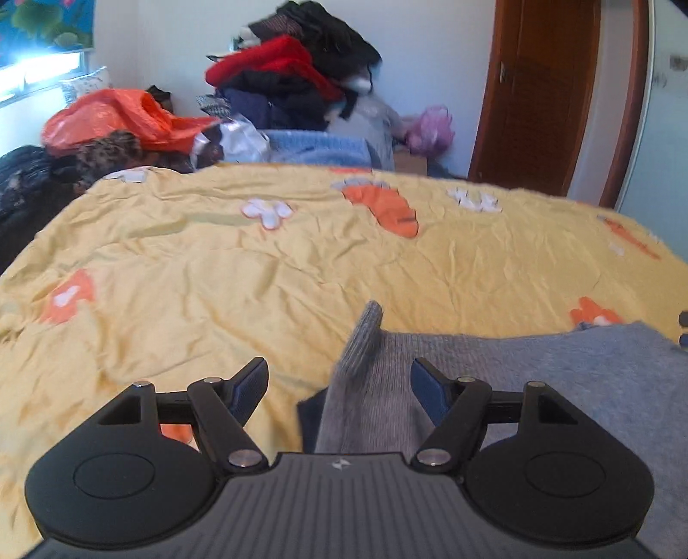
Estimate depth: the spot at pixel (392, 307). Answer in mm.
275mm.
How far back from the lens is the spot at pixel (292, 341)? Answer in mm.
231mm.
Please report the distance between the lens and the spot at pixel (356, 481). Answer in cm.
5.3cm.
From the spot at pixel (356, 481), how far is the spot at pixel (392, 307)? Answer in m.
0.227m.
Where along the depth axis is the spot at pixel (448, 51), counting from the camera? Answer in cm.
164.0cm.
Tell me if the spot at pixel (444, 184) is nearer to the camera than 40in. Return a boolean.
True
